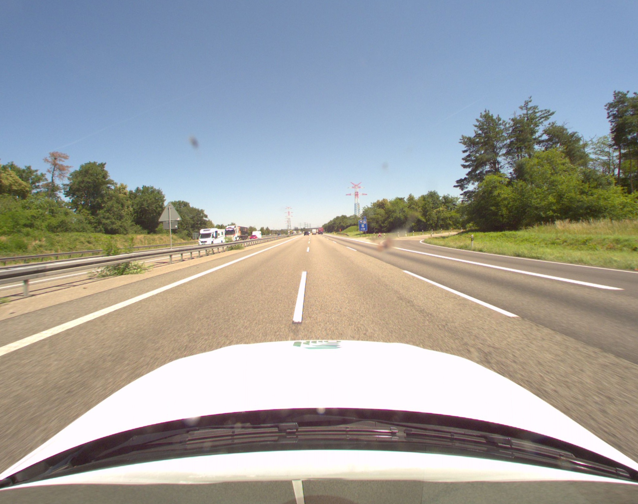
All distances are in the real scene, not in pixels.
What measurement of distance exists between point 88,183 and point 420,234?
76.4 meters

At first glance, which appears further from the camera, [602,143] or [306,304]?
[602,143]

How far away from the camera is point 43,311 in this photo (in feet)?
19.2

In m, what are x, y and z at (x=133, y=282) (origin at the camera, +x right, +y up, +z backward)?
(-5.80, -0.93, -9.17)

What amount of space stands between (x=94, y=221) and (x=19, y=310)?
75.4 metres

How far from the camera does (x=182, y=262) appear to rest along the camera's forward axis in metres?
15.2

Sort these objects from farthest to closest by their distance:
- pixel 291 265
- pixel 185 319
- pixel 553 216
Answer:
pixel 553 216
pixel 291 265
pixel 185 319

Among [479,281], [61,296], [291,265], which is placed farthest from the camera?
[291,265]

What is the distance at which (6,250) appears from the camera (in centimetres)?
2900

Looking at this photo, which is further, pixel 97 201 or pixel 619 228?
pixel 97 201

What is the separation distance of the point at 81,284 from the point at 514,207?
43.5 meters

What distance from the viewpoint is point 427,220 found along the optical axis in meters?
80.1

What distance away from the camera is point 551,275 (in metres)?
9.58

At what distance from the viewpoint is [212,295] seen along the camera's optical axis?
7294 mm

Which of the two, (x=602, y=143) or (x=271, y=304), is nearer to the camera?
(x=271, y=304)

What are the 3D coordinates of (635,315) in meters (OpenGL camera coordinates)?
(5.36, -1.05, -5.22)

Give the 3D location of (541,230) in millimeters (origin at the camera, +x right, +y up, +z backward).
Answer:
(21535, 2100, -28953)

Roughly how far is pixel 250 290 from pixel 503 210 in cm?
4005

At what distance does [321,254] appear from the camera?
19106mm

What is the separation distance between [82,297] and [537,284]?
38.1ft

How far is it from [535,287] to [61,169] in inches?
3551

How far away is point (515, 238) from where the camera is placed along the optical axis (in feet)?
89.4

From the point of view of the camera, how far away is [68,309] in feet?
19.9
